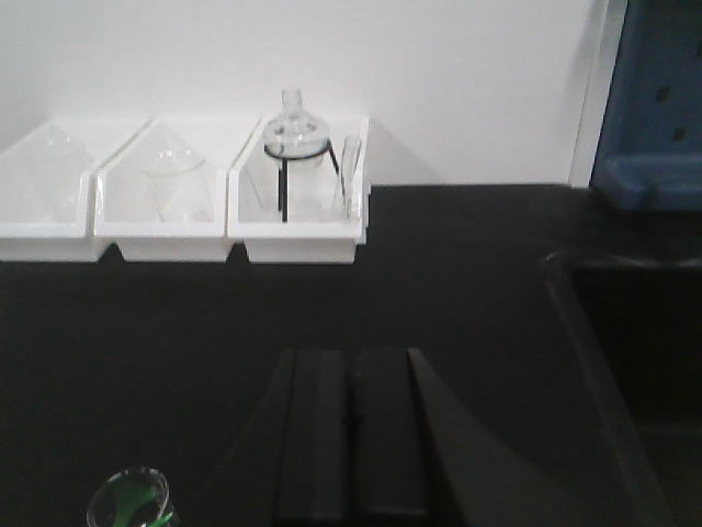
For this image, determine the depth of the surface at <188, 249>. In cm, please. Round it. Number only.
65
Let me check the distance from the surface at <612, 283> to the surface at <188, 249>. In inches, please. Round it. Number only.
20
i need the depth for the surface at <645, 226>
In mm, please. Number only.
681
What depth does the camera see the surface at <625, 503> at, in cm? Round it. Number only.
39
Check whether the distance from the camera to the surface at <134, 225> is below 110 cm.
Yes
